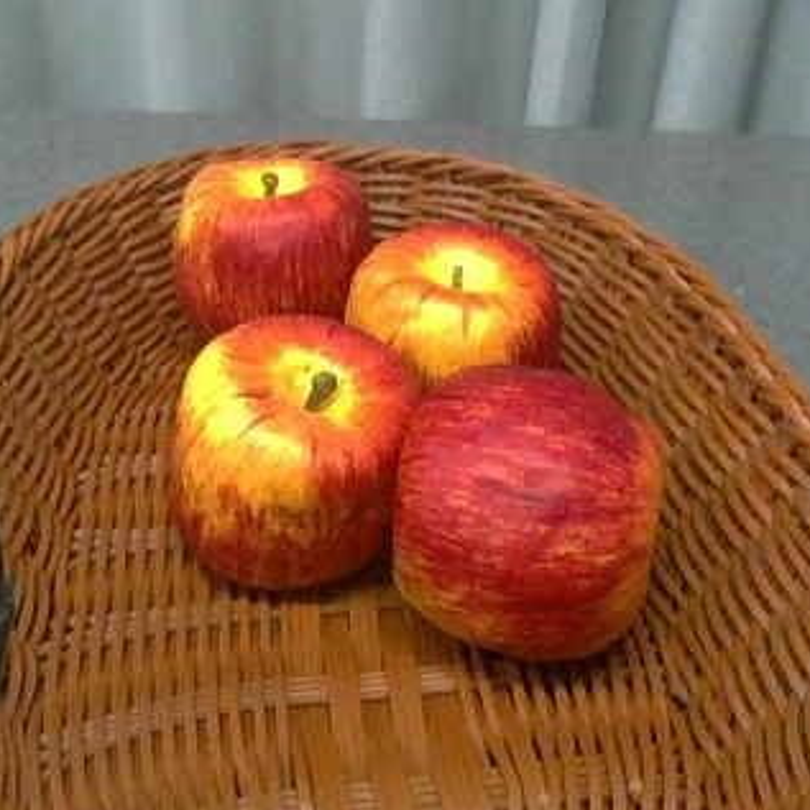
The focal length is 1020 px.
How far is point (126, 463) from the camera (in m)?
0.321
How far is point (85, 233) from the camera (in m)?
0.360
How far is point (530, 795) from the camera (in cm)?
22.5
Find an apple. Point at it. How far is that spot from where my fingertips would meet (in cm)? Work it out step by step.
Where the fingertips would meet: pixel (422, 483), depth ≈ 10.2 cm
Apple: pixel (532, 476), depth ≈ 22.5 cm
Ahead = object depth − fingertip depth = 22.5 − 10.2 = 12.3 cm
Right of the fingertips ≈ 3.7 cm
Down from the fingertips ≈ 2.1 cm
Distance = √(ahead² + right² + down²) = √(12.3² + 3.7² + 2.1²) = 13.0 cm
